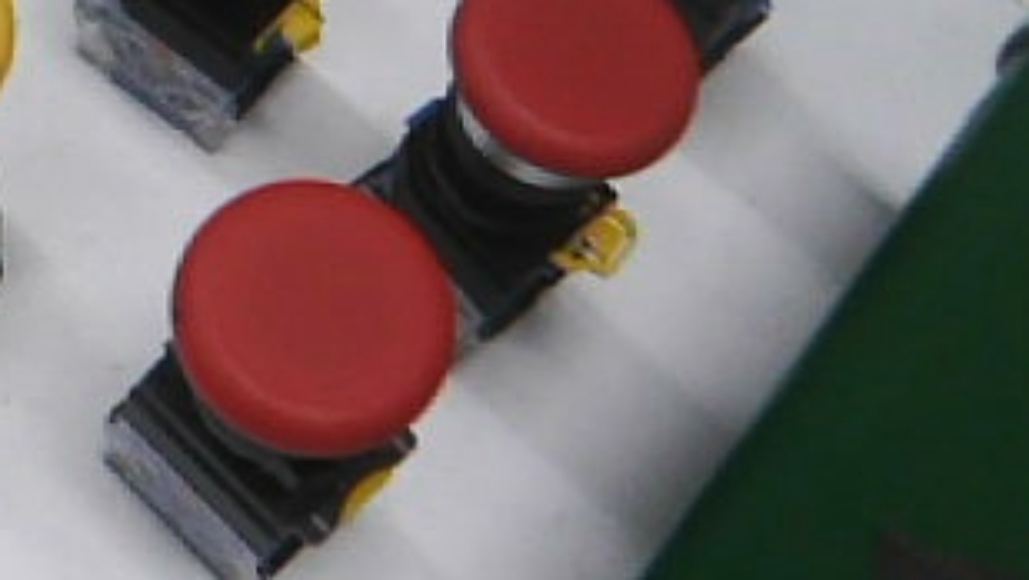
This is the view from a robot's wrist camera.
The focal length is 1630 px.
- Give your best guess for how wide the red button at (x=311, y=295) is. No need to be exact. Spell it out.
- Thirty-seven millimetres.
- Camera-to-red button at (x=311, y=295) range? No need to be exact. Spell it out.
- Two hundred fifteen millimetres.
